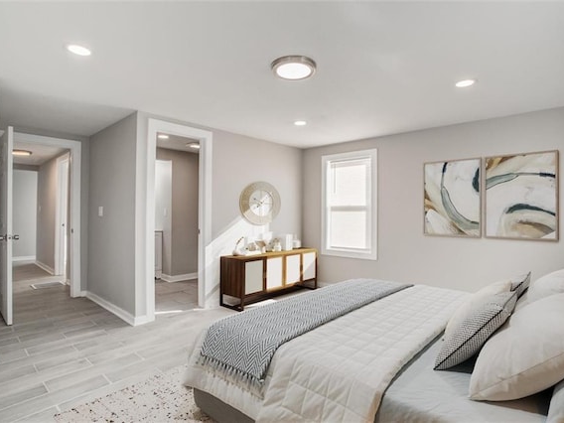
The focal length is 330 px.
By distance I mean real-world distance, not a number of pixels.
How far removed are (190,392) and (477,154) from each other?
12.8 feet

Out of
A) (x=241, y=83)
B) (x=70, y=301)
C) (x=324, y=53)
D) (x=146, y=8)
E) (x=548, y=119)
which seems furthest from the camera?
(x=70, y=301)

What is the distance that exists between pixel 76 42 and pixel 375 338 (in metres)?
2.63

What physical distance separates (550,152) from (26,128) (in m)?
6.36

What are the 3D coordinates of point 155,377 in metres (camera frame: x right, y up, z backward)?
(-0.96, -1.26, -2.46)

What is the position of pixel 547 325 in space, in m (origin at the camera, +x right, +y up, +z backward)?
(0.94, -0.40, -1.16)

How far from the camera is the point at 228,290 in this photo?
4.31 metres

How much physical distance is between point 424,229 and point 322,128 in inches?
75.1

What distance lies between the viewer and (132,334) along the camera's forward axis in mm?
3361

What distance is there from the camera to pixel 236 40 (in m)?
2.13

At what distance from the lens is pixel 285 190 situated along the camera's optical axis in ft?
17.8

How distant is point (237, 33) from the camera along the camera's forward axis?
2.05 metres

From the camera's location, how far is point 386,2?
1758mm

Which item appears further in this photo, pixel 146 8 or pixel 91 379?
pixel 91 379

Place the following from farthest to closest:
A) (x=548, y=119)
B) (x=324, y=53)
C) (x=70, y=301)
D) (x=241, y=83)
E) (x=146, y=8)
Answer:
(x=70, y=301) > (x=548, y=119) > (x=241, y=83) > (x=324, y=53) > (x=146, y=8)

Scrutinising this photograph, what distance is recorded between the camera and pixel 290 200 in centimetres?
553

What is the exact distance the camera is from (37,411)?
206cm

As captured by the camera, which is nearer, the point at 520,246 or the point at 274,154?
the point at 520,246

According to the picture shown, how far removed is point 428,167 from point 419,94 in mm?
1442

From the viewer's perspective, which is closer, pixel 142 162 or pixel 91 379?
pixel 91 379

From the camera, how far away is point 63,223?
6.45 metres

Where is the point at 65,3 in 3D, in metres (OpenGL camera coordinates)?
(-1.18, 1.14, -1.77)

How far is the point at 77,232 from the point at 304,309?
412 centimetres
